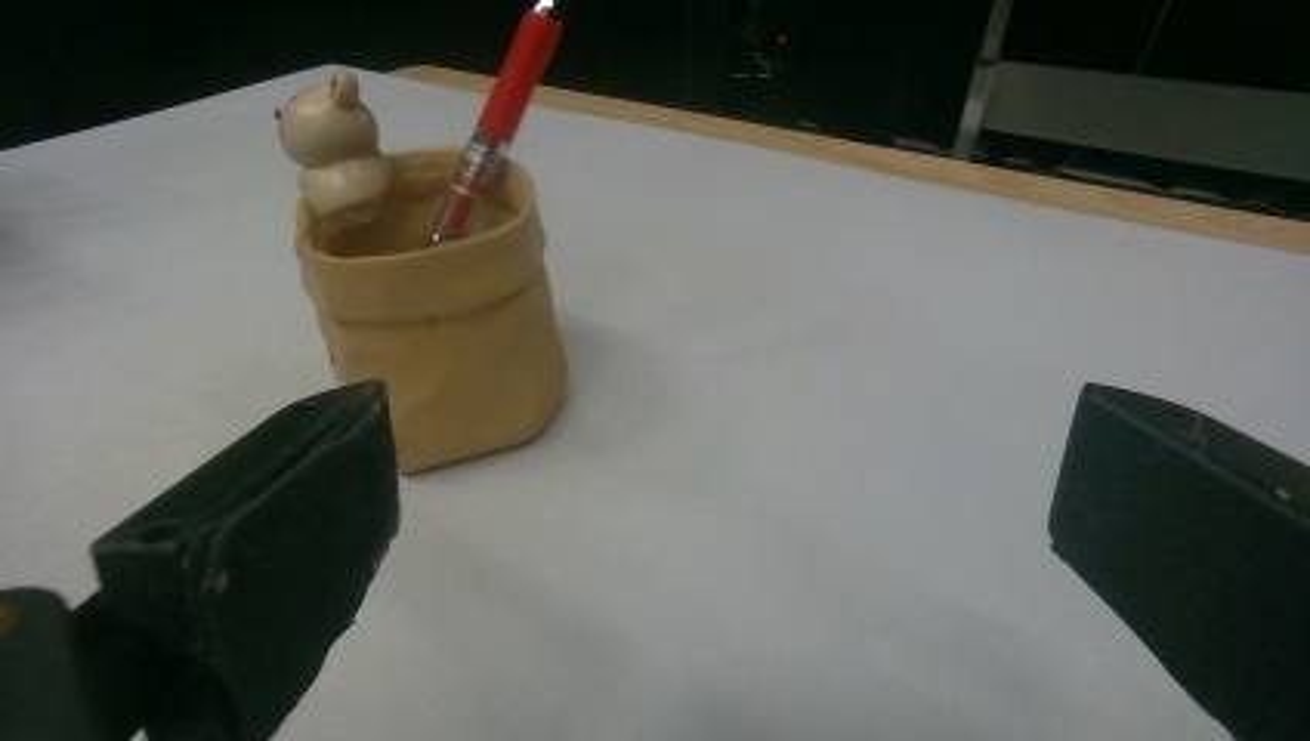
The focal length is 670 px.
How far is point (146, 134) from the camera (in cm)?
47.5
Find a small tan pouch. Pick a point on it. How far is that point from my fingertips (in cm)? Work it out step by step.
Where the fingertips would meet: at (707, 409), depth ≈ 11.2 cm
Small tan pouch: at (440, 313), depth ≈ 17.5 cm
Ahead = object depth − fingertip depth = 17.5 − 11.2 = 6.3 cm
Right of the fingertips ≈ -6.4 cm
Down from the fingertips ≈ -2.1 cm
Total distance = √(ahead² + right² + down²) = √(6.3² + (-6.4)² + (-2.1)²) = 9.2 cm
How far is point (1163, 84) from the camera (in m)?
1.345
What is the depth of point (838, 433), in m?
0.222
